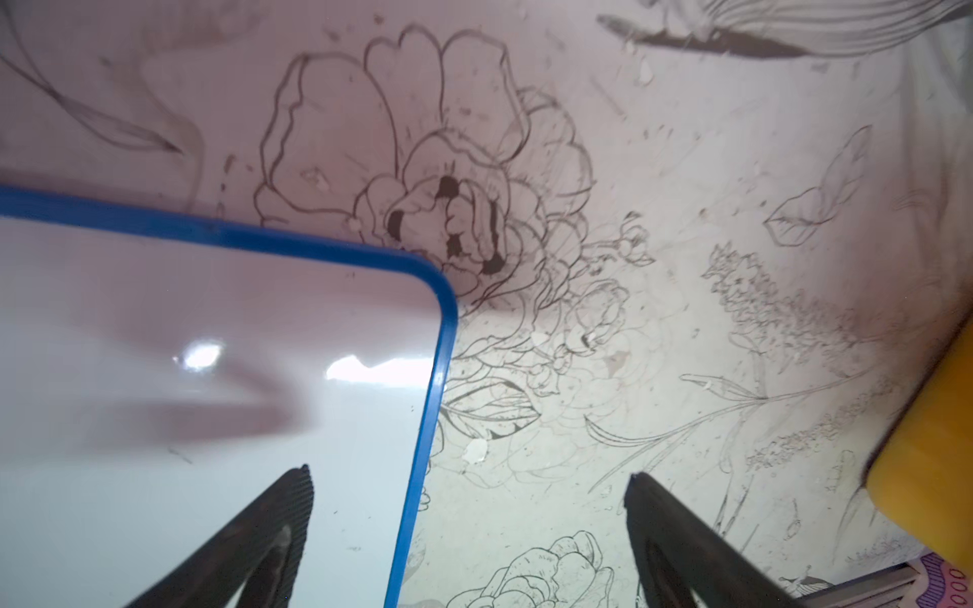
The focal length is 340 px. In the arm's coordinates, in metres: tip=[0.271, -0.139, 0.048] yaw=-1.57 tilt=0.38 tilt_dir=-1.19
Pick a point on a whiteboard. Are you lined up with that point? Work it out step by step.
Whiteboard: at (214, 353)
Where the gripper would land: (436, 409)
Offset right in the picture ≈ -0.064 m
Offset up in the picture ≈ 0.033 m
Picture right, in the arm's axes = (cos(yaw), sin(yaw)) = (cos(-1.57), sin(-1.57)) = (0.001, -1.000)
Picture up, in the arm's axes = (-sin(yaw), cos(yaw)) = (1.000, 0.001)
Move = offset right × picture right + offset up × picture up = -0.064 × (0.001, -1.000) + 0.033 × (1.000, 0.001) = (0.033, 0.064) m
Goal = tip + move = (0.271, -0.139) + (0.033, 0.064) = (0.304, -0.075) m
Length of the move = √(0.033² + 0.064²) = 0.072 m
Lined up (within 0.02 m)? 0.072 ≥ 0.02, so no
